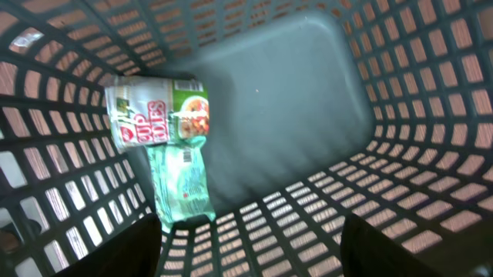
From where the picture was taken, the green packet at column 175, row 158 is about 0.330 m away.
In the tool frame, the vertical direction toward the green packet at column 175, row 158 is down.
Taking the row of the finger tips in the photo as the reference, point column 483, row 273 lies below it.
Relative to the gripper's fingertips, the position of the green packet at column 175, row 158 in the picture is higher.
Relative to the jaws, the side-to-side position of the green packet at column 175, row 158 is 0.095 m to the left.
